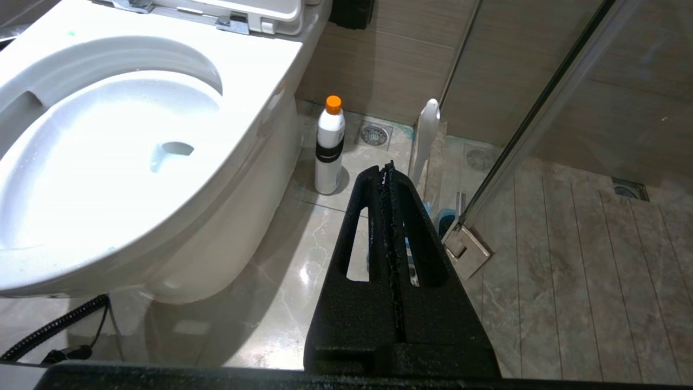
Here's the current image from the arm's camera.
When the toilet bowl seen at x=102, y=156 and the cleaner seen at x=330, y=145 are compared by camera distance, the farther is the cleaner.
